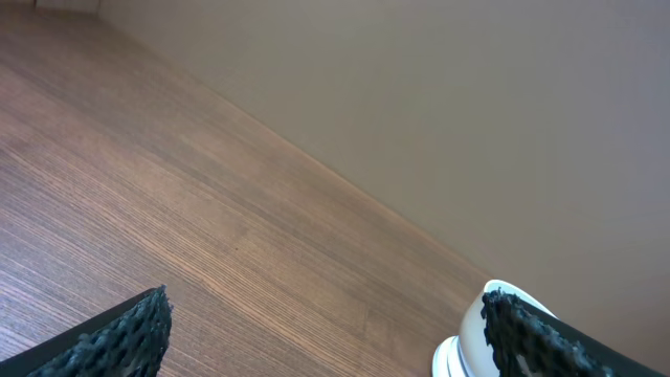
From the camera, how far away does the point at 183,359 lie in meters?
0.23

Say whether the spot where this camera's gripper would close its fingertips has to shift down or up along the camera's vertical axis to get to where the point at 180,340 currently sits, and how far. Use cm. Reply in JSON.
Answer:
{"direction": "down", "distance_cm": 7.4}

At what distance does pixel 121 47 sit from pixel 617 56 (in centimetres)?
76.0

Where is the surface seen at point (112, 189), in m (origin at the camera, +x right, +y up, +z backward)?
(-0.207, 0.001, -0.312)

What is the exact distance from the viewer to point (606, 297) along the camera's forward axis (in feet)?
2.10

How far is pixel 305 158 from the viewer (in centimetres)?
60.2

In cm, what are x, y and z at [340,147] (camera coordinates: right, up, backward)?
(0.8, 7.6, -61.0)

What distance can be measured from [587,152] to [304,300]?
1.697 ft

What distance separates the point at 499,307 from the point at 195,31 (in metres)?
0.63

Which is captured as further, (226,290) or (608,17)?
(608,17)

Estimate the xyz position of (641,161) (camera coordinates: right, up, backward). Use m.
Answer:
(0.490, 0.045, -0.539)

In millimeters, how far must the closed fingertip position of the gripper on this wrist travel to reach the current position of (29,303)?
222

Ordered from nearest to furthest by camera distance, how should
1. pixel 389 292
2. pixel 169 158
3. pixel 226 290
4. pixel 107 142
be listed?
pixel 226 290 → pixel 107 142 → pixel 169 158 → pixel 389 292

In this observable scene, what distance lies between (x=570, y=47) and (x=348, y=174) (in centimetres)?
39.4

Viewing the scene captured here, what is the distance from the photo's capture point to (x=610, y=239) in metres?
0.59

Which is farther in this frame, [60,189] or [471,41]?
[471,41]

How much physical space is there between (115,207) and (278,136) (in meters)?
0.35

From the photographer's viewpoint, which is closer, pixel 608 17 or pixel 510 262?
pixel 608 17

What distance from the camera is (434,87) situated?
54.8cm

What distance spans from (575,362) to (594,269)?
0.71 m

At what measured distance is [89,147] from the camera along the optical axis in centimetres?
33.7

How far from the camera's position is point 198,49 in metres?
0.58

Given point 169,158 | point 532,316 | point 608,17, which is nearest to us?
point 532,316

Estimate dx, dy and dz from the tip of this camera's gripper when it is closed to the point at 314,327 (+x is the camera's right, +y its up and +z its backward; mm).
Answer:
(-19, -95, -222)

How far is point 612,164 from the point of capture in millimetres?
549

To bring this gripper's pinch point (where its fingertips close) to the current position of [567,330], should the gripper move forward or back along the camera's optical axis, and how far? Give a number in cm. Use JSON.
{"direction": "back", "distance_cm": 2.4}

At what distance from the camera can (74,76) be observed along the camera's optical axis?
0.41 metres
